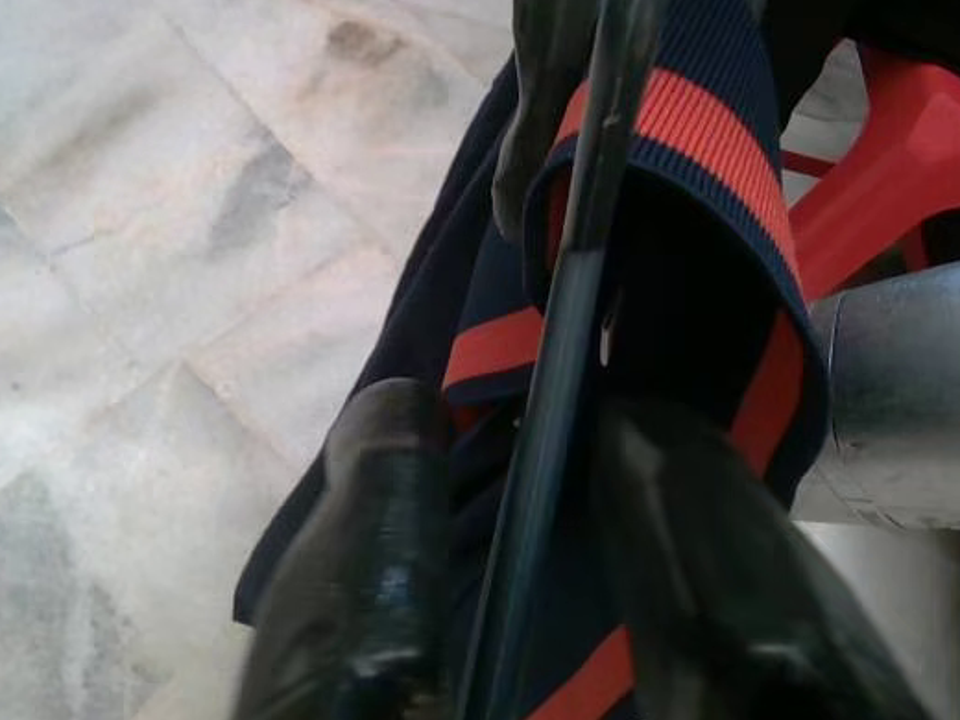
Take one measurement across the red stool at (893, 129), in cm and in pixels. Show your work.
Real span ~ 16.6 cm
Opposite edges: (865, 50), (926, 218)
Apparent span = sqrt((926 - 865)**2 + (218 - 50)**2) = 179 px
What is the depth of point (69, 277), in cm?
84.3
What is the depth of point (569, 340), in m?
0.080
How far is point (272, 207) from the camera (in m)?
0.938
